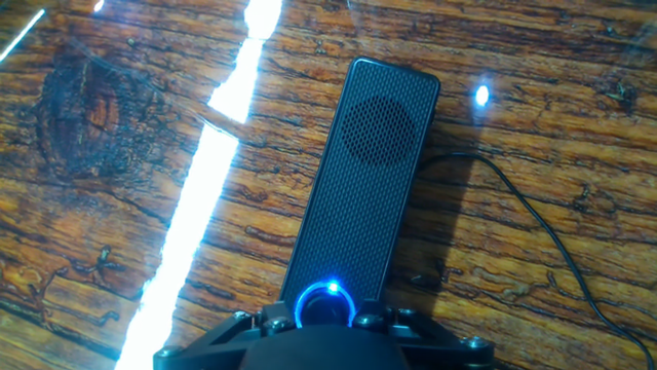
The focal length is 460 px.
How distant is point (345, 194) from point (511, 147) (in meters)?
0.131

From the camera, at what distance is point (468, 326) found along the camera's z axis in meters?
0.313

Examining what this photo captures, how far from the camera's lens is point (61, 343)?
1.183ft

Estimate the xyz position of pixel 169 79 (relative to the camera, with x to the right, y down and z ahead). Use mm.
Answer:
(-132, -83, 381)

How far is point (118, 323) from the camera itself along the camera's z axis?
0.356 meters

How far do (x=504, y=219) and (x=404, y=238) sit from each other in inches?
2.72

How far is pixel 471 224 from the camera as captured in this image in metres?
0.323

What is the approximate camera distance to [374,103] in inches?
11.18

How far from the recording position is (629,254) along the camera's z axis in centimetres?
30.4

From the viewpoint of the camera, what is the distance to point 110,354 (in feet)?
1.158

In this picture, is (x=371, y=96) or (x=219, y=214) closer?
(x=371, y=96)

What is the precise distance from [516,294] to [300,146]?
0.185 m

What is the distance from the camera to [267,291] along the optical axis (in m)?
0.341

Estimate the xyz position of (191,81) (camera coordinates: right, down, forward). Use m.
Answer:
(-0.114, -0.080, 0.377)

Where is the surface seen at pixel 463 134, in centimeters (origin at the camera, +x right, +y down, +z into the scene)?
(9.5, -3.4, 33.4)

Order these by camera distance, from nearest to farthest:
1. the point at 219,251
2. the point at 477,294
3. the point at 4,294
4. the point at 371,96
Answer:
the point at 371,96 → the point at 477,294 → the point at 219,251 → the point at 4,294

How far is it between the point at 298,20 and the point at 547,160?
215 millimetres

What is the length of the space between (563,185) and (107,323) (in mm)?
348

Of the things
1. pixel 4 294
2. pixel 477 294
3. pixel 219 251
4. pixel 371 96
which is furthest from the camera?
pixel 4 294

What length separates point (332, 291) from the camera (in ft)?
0.885

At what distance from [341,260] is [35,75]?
0.324 meters

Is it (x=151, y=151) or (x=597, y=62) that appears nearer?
(x=597, y=62)

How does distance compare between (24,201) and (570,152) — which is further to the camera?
(24,201)
